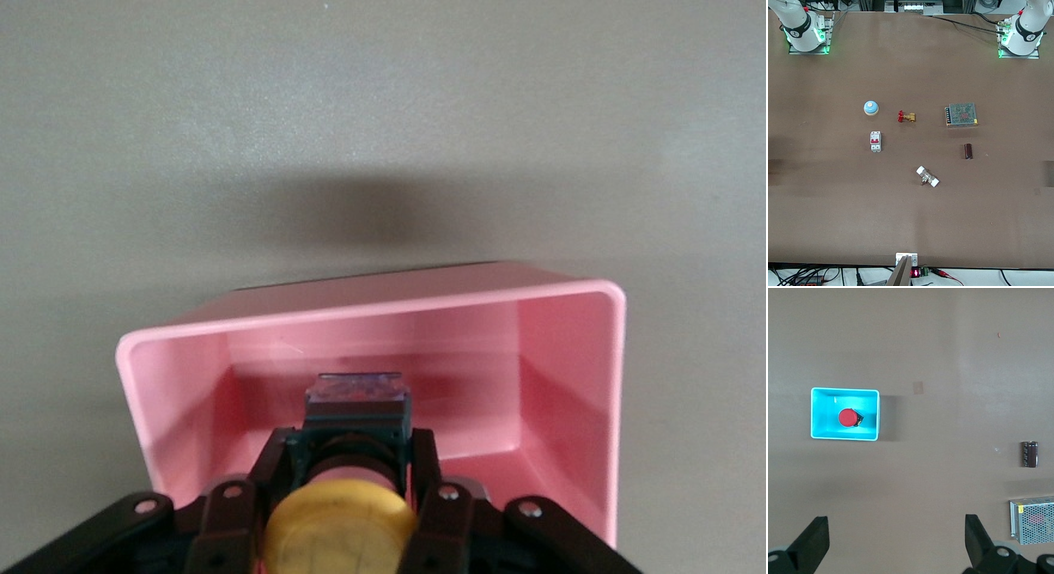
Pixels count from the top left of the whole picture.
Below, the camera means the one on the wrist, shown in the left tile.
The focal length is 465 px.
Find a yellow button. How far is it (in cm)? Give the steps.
Pixel: (337, 533)
Opposite edges: (267, 525), (416, 525)
Size in pixels = 416 - 267 = 149 px
True size ≈ 3.4 cm
Depth = focal length * true size / size in pixels = 465 * 3.4 / 149 = 10.6 cm
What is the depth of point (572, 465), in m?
0.173
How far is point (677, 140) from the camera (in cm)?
19.5
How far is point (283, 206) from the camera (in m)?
0.189
